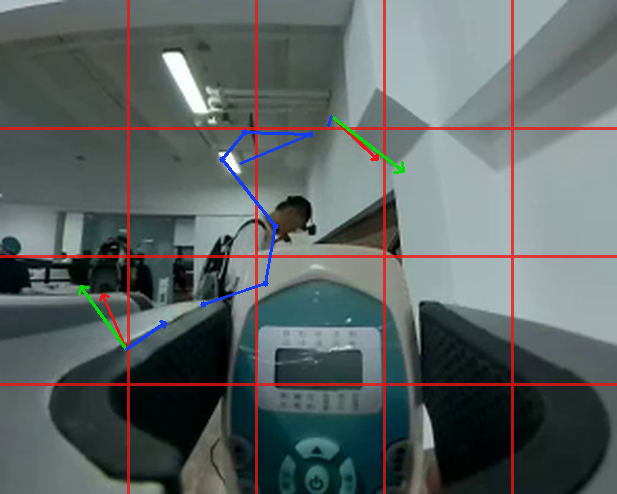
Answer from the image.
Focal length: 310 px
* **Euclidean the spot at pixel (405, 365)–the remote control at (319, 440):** 1.2 inches.
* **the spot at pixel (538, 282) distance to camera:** 28.3 inches.
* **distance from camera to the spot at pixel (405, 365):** 3.5 inches.
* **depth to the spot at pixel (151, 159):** 210.0 inches.
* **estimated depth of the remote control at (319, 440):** 3.2 inches.
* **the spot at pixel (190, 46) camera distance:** 93.8 inches.
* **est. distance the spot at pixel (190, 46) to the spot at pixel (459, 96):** 104.9 inches.
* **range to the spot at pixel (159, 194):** 210.1 inches.
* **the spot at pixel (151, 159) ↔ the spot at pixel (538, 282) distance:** 237.3 inches.
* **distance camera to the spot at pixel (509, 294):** 31.7 inches.
